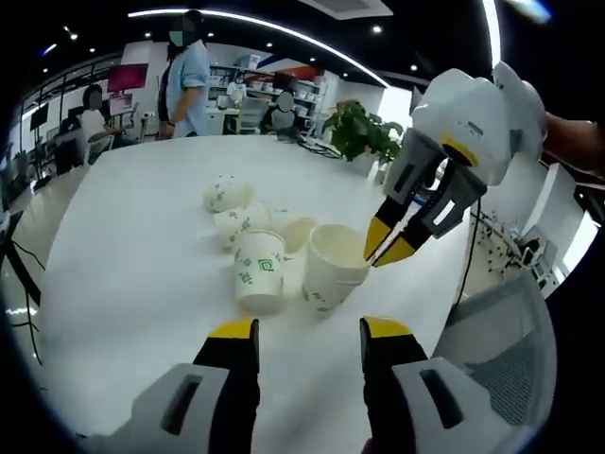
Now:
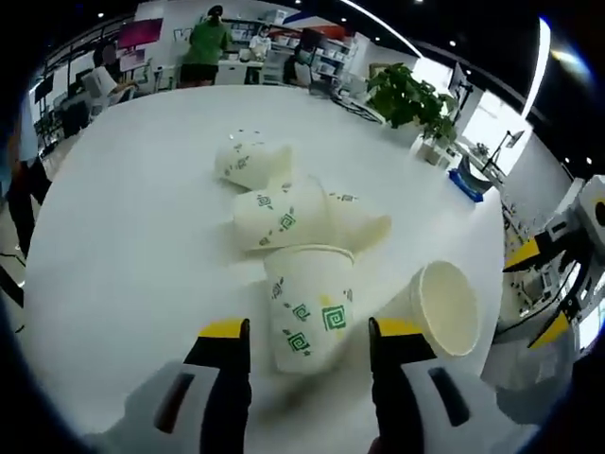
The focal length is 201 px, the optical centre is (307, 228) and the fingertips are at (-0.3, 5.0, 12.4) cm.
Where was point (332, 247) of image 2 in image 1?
[266, 230]
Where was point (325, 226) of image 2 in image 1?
[269, 227]
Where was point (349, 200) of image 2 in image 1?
[284, 212]
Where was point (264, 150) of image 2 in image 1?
[234, 187]
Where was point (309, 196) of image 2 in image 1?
[258, 211]
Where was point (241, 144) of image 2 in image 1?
[219, 184]
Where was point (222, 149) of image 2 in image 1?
[207, 189]
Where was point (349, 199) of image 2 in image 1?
[285, 211]
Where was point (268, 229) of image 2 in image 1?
[235, 230]
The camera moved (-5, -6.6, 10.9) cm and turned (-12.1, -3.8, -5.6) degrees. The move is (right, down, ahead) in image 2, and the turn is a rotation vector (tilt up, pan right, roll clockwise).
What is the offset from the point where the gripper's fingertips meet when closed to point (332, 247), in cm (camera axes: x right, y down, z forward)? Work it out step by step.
In image 1: (266, 230)
Lens distortion: small
With the camera's turn undone = (266, 230) rotated by (12.1, 3.8, 5.6) degrees = (281, 184)
Disparity in y = 184 - 247 = -63 px
Pixels from centre = 184 - 228 = -44 px
Depth = (focal length * move down - pixels from centre * move ahead) / disparity = (201 * (-6.6) - (-44) * 10.9) / (-63) = (-1326.6 - (-479.6)) / (-63) = -847 / (-63) = 13.4 cm
Right of the camera = (x - centre x) * depth / focal length = (332 - 307) * 13.4 / 201 = 1.7 cm
Down from the camera = (y - centre y) * depth / focal length = (247 - 228) * 13.4 / 201 = 1.3 cm
Offset = (right, down, depth) - fingertips = (1.7, 1.3, 13.4) - (-0.3, 5.0, 12.4) = (2.0, -3.7, 1.0) cm
Between the fingers? no
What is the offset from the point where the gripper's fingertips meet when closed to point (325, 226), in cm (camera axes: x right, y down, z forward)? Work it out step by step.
In image 1: (269, 227)
Lens distortion: small
With the camera's turn undone = (269, 227) rotated by (12.1, 3.8, 5.6) degrees = (284, 181)
Disparity in y = 181 - 226 = -45 px
Pixels from centre = 181 - 228 = -47 px
Depth = (focal length * move down - pixels from centre * move ahead) / disparity = (201 * (-6.6) - (-47) * 10.9) / (-45) = (-1326.6 - (-512.3)) / (-45) = -814.3 / (-45) = 18.1 cm
Right of the camera = (x - centre x) * depth / focal length = (325 - 307) * 18.1 / 201 = 1.6 cm
Down from the camera = (y - centre y) * depth / focal length = (226 - 228) * 18.1 / 201 = -0.2 cm
Offset = (right, down, depth) - fingertips = (1.6, -0.2, 18.1) - (-0.3, 5.0, 12.4) = (1.9, -5.2, 5.7) cm
Between the fingers? no
